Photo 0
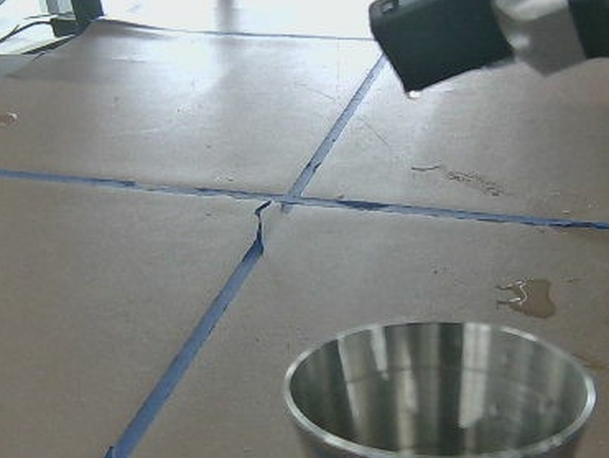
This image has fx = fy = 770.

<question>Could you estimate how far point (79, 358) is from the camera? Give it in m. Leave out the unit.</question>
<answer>0.443</answer>
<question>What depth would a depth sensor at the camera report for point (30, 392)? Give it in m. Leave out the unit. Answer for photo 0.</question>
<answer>0.420</answer>
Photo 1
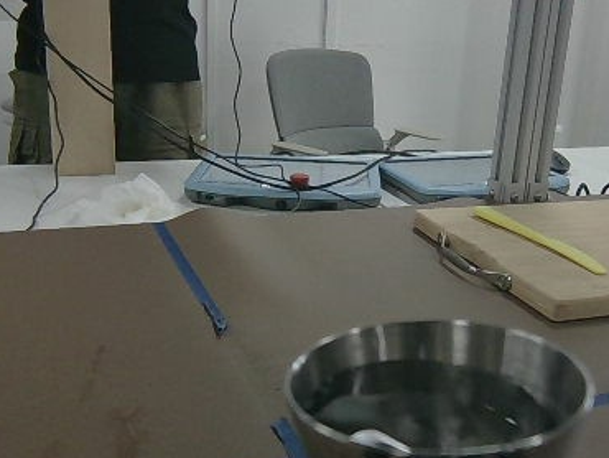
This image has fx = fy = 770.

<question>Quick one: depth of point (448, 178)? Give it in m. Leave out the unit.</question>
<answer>1.259</answer>
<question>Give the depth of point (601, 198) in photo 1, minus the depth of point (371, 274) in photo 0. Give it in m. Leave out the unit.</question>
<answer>0.384</answer>
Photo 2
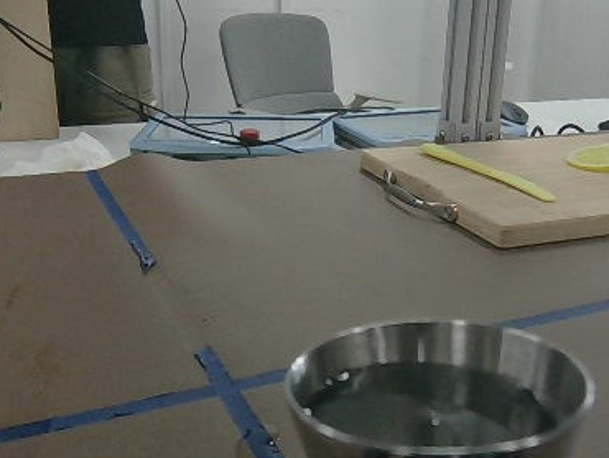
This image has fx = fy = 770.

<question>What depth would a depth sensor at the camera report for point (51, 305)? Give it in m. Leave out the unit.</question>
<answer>0.442</answer>
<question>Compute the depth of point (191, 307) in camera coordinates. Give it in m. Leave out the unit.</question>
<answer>0.441</answer>
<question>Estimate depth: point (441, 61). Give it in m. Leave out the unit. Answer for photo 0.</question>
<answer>0.155</answer>
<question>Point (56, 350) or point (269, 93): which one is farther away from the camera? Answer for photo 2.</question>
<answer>point (269, 93)</answer>
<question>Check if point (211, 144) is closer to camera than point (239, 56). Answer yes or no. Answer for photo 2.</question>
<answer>Yes.</answer>
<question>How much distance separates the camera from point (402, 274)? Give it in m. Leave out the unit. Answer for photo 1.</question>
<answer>0.629</answer>
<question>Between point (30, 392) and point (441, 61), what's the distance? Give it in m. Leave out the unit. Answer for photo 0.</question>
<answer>0.338</answer>
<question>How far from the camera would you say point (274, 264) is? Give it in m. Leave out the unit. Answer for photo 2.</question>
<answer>0.504</answer>
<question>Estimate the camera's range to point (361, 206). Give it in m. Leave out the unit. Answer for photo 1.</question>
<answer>1.144</answer>
